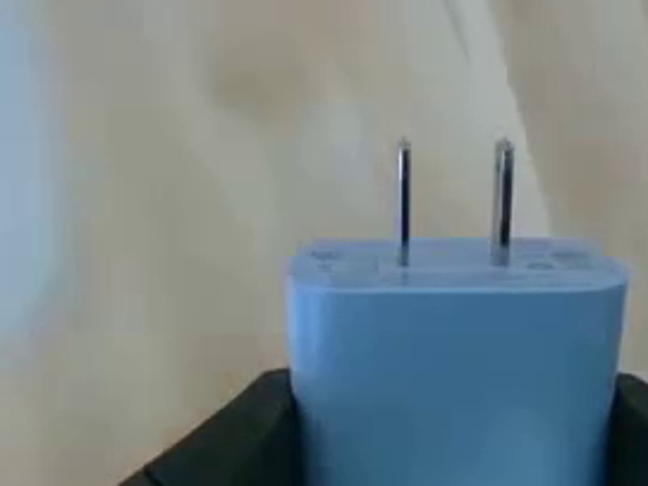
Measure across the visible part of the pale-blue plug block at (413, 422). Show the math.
Real size ≈ 3.7 cm
Edge pixels: (302, 422), (608, 422)
Size in pixels = 608 − 302 = 306 px
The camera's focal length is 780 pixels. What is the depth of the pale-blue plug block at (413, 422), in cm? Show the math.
Distance from the camera = focal length × real size / size in pixels = 780 × 3.7 / 306 = 9.4 cm
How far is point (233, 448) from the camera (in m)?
0.079
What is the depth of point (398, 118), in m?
0.230
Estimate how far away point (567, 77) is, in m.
0.228
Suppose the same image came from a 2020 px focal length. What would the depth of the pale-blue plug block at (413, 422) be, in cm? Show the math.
Distance from the camera = focal length × real size / size in pixels = 2020 × 3.7 / 306 = 24.4 cm
